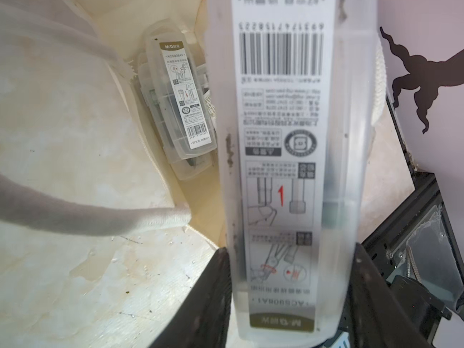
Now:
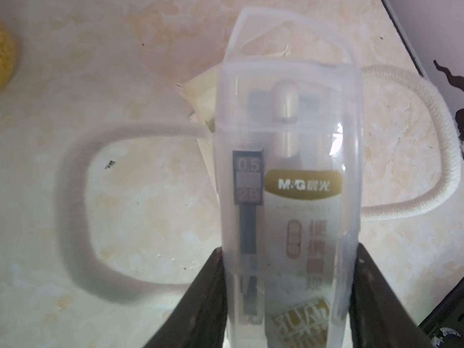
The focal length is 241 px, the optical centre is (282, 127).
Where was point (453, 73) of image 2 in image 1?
[395, 42]
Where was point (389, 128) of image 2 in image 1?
hidden
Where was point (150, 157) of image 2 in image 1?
[48, 97]
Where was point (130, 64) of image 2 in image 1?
out of view
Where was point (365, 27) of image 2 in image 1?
out of view
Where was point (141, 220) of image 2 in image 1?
[38, 171]
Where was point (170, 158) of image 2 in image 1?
[77, 100]
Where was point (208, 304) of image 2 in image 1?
on the gripper
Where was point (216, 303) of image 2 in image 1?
on the gripper
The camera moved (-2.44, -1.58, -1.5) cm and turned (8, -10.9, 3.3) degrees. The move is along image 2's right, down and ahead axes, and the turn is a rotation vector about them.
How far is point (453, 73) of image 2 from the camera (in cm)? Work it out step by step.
Match in image 1: (395, 42)
Lens distortion: small, but non-square pixels can throw off triangulation
Estimated depth: about 53.5 cm
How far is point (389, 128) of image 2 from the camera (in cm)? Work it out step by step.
Match in image 1: hidden, so can't triangulate
Estimated depth: about 45.7 cm
